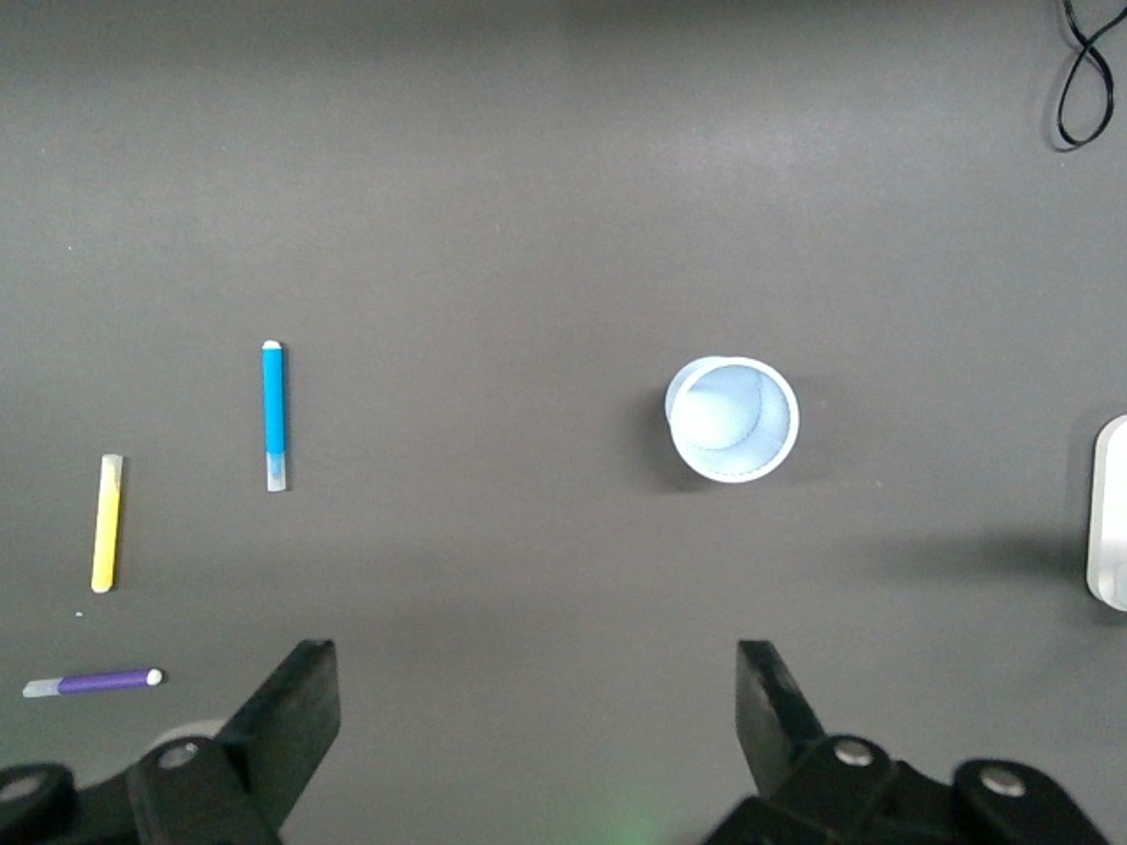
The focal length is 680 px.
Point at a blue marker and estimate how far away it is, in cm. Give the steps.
Pixel: (272, 351)
Edges: (273, 342), (275, 490)
Size in the image = √((275 − 273)² + (490 − 342)²) = 148 px
True size ≈ 13.2 cm
Depth = focal length × true size / size in the image = 680 × 13.2 / 148 = 60.6 cm
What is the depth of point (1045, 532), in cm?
58.2
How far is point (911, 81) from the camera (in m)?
0.527
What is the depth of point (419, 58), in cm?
54.3
